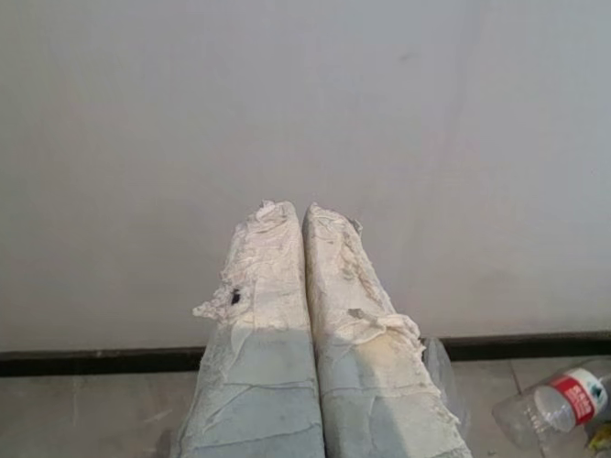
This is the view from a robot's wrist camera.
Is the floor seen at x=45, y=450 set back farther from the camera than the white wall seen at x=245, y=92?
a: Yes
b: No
a
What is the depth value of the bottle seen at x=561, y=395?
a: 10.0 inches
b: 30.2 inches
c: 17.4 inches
b
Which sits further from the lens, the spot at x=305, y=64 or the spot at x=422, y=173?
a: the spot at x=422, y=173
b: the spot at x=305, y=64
a
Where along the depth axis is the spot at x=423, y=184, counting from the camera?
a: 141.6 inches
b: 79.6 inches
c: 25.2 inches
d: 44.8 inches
c
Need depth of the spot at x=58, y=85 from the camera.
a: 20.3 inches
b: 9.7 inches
a
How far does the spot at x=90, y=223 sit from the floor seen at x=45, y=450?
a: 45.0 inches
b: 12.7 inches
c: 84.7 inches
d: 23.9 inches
b
